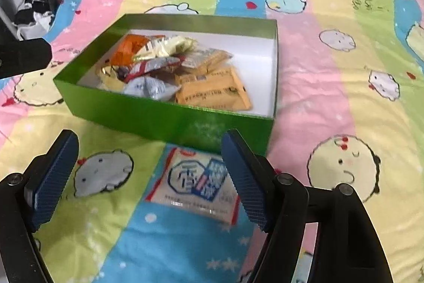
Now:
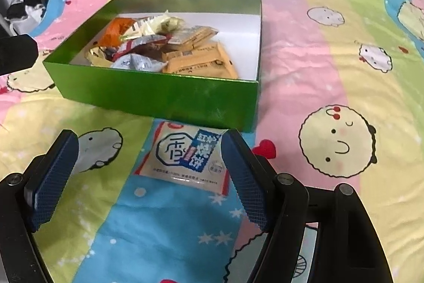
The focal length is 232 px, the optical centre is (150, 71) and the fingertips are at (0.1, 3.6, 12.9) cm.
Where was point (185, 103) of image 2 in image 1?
[197, 130]
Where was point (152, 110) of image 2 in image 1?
[164, 135]
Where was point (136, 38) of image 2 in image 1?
[150, 60]
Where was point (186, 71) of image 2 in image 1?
[200, 98]
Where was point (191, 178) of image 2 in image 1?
[201, 207]
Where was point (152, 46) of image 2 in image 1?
[166, 69]
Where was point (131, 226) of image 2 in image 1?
[141, 250]
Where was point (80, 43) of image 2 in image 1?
[91, 59]
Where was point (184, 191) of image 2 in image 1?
[194, 219]
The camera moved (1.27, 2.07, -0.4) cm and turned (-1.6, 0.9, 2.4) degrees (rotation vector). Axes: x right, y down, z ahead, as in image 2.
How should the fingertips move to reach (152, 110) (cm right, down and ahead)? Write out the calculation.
Match in image 1: (164, 135)
Lens distortion: too large to triangulate
Depth: about 25.7 cm
Right of the camera = (x - centre x) * depth / focal length = (152 - 150) * 25.7 / 232 = 0.2 cm
Down from the camera = (y - centre y) * depth / focal length = (110 - 71) * 25.7 / 232 = 4.3 cm
From the fingertips = (right, down, depth) - fingertips = (0.2, 4.3, 25.7) - (0.1, 3.6, 12.9) = (0.1, 0.7, 12.8) cm
Between the fingers? no
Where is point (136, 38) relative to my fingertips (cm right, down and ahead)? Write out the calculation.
Match in image 1: (150, 60)
Lens distortion: small
Without the rotation = (150, 60) rotated by (1.6, -0.9, -2.4) degrees = (146, 54)
Disparity in y = 54 - 38 = 16 px
Pixels from centre = 54 - 71 = -17 px
Depth = (focal length * move down - pixels from centre * move ahead) / disparity = (232 * 2.07 - (-17) * (-0.4)) / 16 = (480.24 - 6.8) / 16 = 473.44 / 16 = 29.6 cm
Right of the camera = (x - centre x) * depth / focal length = (136 - 150) * 29.6 / 232 = -1.8 cm
Down from the camera = (y - centre y) * depth / focal length = (38 - 71) * 29.6 / 232 = -4.2 cm
From the fingertips = (right, down, depth) - fingertips = (-1.8, -4.2, 29.6) - (0.1, 3.6, 12.9) = (-1.9, -7.8, 16.7) cm
Between the fingers? no
